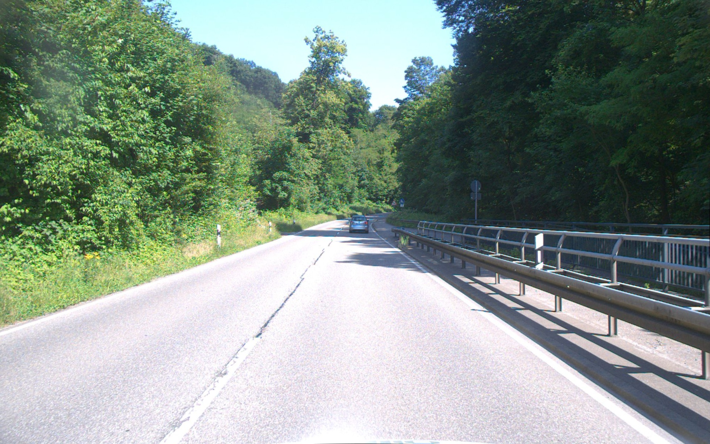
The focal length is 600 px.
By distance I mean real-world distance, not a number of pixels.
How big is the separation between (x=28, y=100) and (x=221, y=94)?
10.8 m

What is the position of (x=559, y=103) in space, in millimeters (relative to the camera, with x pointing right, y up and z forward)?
(8013, 4397, 24072)

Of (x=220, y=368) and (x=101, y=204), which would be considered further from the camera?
(x=101, y=204)

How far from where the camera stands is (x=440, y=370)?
20.1ft

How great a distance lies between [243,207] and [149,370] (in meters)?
40.4

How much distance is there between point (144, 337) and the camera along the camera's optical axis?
7748 mm

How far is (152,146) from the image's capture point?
20.8m

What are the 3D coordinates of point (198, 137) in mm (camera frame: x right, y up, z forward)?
(-6385, 3049, 23514)

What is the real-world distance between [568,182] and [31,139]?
24832mm

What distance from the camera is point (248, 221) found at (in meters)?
43.8

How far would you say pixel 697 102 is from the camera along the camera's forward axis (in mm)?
21487

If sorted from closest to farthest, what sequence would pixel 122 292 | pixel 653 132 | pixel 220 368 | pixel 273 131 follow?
pixel 220 368 → pixel 122 292 → pixel 653 132 → pixel 273 131

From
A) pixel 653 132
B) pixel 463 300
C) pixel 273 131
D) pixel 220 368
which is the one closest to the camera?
pixel 220 368

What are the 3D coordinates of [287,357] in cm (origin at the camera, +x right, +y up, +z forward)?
(-82, -148, 668)

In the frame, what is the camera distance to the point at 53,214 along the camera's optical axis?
13810mm

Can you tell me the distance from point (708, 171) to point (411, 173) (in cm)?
6313

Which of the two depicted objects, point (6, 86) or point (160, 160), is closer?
point (6, 86)

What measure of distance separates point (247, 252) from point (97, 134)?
1108 cm

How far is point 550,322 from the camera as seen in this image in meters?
8.36

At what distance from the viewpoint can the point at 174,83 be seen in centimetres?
1946

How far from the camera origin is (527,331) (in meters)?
8.14

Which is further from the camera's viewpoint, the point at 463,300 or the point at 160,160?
the point at 160,160

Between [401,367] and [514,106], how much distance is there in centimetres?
3322
